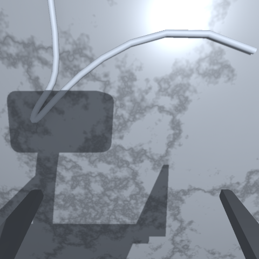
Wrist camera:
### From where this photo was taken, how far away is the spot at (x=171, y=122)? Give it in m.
0.191

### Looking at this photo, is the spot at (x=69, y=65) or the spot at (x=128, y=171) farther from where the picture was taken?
spot at (x=128, y=171)

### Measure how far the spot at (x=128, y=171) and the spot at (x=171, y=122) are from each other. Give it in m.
0.075

